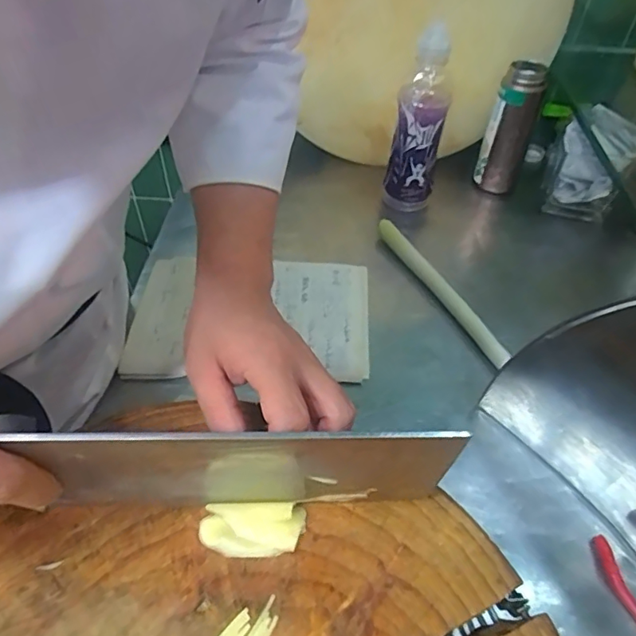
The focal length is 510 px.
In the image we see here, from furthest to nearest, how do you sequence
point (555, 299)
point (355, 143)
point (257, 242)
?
point (355, 143), point (555, 299), point (257, 242)

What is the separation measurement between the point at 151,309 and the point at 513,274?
459mm

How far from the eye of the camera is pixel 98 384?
1.576ft

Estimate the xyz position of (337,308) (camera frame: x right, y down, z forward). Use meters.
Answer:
(0.022, -0.011, 0.570)

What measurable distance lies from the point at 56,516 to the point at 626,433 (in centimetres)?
47.8

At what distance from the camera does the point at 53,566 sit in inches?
11.45

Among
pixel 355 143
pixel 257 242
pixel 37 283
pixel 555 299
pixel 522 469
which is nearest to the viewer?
pixel 37 283

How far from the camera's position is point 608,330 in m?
0.49

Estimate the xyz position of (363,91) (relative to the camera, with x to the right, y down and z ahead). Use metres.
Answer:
(0.063, -0.314, 0.703)

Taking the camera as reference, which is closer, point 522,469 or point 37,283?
point 37,283

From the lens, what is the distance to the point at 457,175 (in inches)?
31.20

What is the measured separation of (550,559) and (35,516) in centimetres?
39.1

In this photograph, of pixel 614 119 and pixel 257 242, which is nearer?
pixel 257 242

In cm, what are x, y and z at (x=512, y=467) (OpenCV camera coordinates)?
(18.2, 14.0, 47.4)

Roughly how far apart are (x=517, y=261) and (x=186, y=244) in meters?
0.44

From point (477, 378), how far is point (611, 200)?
1.155 ft

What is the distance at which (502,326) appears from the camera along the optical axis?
654 millimetres

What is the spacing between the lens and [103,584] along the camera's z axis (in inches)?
11.27

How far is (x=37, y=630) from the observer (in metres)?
0.27

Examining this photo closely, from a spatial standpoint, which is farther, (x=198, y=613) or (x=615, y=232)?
(x=615, y=232)

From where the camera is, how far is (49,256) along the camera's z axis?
264mm

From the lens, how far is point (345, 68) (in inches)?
27.12

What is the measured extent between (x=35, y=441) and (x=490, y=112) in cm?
67.1
